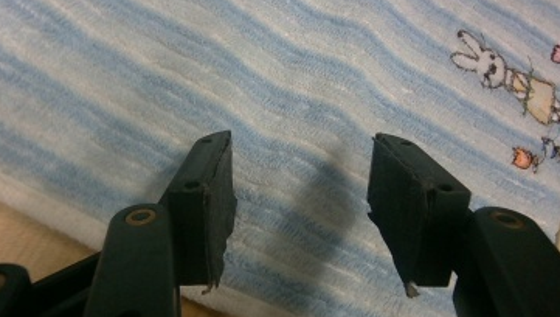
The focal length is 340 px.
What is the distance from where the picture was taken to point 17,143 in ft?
0.37

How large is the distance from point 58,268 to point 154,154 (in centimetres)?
4.8

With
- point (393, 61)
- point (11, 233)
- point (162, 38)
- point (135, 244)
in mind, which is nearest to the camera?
point (135, 244)

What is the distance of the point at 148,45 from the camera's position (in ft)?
0.43

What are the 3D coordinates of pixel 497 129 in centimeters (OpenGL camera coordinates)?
(11.2, 1.5, -17.5)

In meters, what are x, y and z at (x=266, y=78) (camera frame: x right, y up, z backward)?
(-0.006, 0.032, -0.136)

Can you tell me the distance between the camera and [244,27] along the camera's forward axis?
13.9cm

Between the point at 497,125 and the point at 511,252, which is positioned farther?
the point at 497,125

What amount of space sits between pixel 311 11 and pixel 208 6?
0.05 m

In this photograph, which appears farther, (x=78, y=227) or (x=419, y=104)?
(x=419, y=104)

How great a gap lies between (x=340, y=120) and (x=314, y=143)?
0.058 feet

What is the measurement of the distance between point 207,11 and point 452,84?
0.415ft

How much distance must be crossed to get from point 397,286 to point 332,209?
0.04m

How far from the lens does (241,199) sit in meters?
0.12

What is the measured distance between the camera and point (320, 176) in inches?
5.16

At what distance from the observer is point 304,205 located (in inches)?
4.94

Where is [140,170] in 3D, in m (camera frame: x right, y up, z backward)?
(-0.045, -0.004, -0.108)

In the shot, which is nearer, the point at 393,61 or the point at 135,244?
the point at 135,244

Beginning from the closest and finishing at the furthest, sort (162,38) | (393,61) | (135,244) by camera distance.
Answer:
(135,244) < (162,38) < (393,61)

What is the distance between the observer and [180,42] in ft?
0.43

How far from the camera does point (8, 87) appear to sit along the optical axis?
4.54 inches

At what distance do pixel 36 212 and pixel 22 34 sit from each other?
65mm

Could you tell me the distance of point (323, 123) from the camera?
0.453ft
